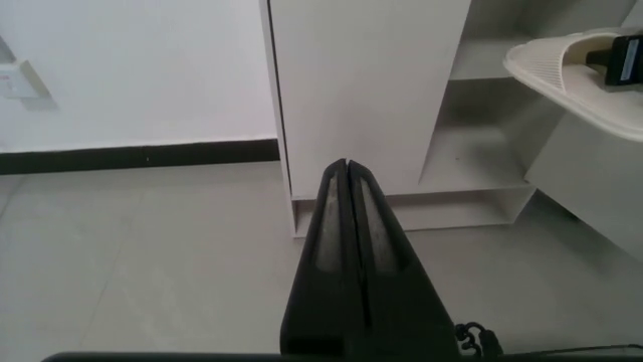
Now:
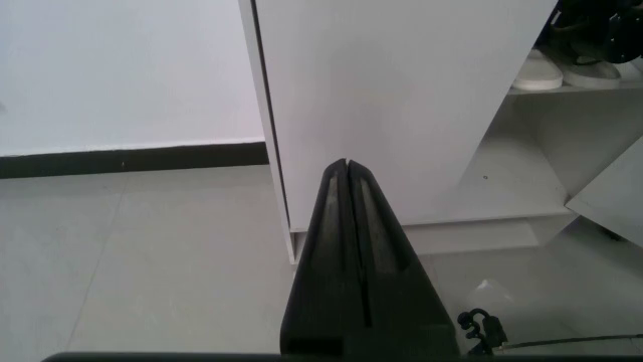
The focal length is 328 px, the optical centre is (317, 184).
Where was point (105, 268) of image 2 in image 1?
[133, 244]
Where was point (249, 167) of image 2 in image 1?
[257, 162]
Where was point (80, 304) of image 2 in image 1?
[111, 272]
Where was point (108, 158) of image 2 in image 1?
[136, 153]
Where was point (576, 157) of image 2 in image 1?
[527, 135]
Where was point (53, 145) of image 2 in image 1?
[91, 142]
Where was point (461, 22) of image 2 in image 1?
[411, 15]
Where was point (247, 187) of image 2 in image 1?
[255, 178]
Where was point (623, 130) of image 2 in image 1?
[554, 105]
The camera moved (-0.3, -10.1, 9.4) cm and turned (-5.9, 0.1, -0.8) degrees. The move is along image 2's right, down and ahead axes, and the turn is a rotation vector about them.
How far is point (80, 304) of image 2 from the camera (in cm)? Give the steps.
In image 1: (111, 272)
Lens distortion: small
Without the rotation = (111, 272) rotated by (5.9, -0.1, 0.8) degrees = (114, 234)
Shift in y = 234 - 304 = -70 px
Pixels from centre = 234 - 184 = 50 px
Depth = (focal length · move down - pixels from centre · move ahead) / shift = (328 · (-10.1) - 50 · 9.4) / (-70) = (-3312.8 - 470) / (-70) = -3782.8 / (-70) = 54.0 cm
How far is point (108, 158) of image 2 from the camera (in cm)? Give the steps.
In image 1: (136, 153)
Lens distortion: small
Without the rotation = (136, 153) rotated by (5.9, -0.1, 0.8) degrees = (133, 116)
Shift in y = 116 - 158 = -42 px
Pixels from centre = 116 - 184 = -68 px
Depth = (focal length · move down - pixels from centre · move ahead) / shift = (328 · (-10.1) - (-68) · 9.4) / (-42) = (-3312.8 - (-639.2)) / (-42) = -2673.6 / (-42) = 63.7 cm
